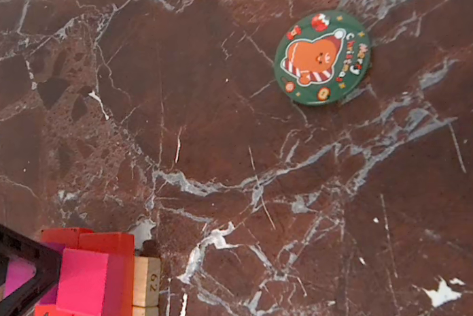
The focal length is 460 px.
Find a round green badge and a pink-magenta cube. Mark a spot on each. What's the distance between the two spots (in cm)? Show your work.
Round green badge: at (321, 57), depth ~ 23.8 cm
Pink-magenta cube: at (90, 278), depth ~ 23.4 cm
Difference across the image ~ 15.9 cm
Depth difference = 23.8 - 23.4 = 0.4 cm
Total distance = sqrt(difference across the image**2 + depth difference**2) = sqrt(15.9**2 + 0.4**2) = 15.9 cm
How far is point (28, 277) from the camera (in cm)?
25.0
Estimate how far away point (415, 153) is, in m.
0.21
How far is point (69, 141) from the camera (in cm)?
32.5
